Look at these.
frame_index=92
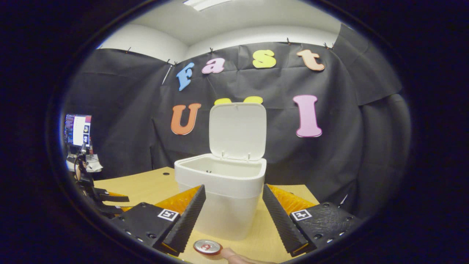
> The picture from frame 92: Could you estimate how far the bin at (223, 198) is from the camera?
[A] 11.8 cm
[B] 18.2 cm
B
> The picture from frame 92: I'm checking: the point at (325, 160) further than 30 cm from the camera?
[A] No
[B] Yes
B
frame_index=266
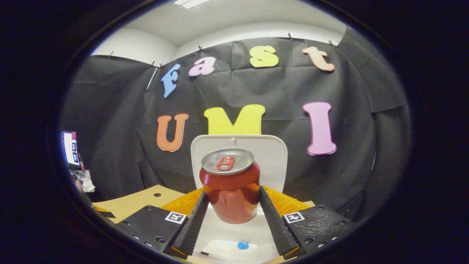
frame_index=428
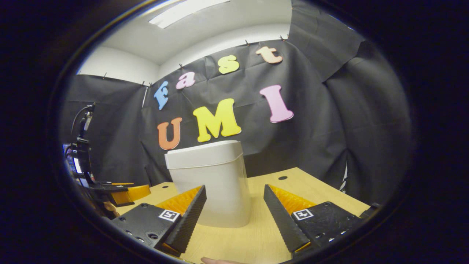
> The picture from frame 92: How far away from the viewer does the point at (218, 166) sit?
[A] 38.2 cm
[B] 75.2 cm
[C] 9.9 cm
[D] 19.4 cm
A
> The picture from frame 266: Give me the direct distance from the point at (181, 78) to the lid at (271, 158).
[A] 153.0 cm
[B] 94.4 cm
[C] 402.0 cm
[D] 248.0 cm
B
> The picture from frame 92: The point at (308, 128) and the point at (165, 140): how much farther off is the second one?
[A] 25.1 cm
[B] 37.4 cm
B
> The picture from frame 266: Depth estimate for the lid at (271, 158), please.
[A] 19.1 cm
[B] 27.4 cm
A
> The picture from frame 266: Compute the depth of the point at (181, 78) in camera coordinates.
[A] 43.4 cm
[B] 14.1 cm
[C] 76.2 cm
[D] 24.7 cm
C
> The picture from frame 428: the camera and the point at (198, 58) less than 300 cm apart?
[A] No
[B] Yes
B
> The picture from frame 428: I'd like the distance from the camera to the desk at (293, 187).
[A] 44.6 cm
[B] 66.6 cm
A
